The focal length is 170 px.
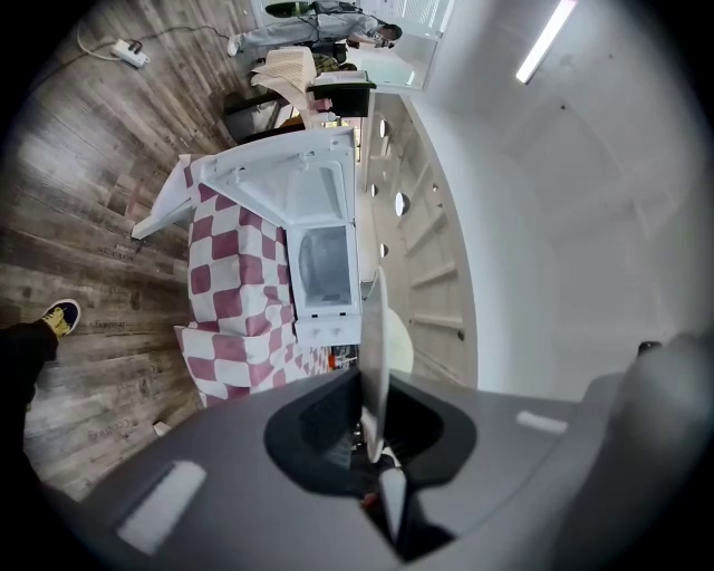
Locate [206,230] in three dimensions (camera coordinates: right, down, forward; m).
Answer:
(-0.432, -0.155, 0.367)

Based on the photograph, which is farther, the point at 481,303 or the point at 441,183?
the point at 441,183

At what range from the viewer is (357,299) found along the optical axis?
639 mm

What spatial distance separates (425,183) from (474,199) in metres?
2.961

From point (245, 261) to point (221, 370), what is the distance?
11.28 inches

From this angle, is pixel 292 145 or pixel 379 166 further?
pixel 379 166

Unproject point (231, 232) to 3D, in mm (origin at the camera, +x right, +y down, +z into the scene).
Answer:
(-333, -137, 366)

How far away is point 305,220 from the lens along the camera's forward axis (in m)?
0.503

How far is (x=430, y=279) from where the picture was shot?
499.4cm

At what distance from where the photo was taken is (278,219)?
0.453m

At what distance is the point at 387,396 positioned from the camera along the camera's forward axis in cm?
8.1

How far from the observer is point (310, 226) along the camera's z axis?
55.9cm

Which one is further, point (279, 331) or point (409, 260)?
point (409, 260)

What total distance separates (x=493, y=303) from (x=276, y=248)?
6.788 feet

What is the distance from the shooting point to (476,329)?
1526 millimetres

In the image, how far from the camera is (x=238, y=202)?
0.295 metres

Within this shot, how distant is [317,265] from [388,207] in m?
6.354
